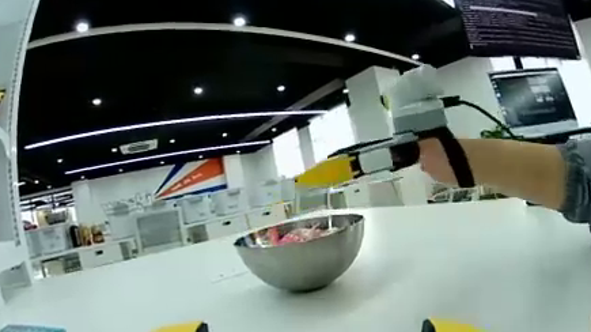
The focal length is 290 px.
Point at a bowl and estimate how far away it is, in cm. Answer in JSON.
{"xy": [310, 264], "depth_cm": 34.8}
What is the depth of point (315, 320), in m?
0.307
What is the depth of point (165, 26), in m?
2.247
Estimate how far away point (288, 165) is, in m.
6.162
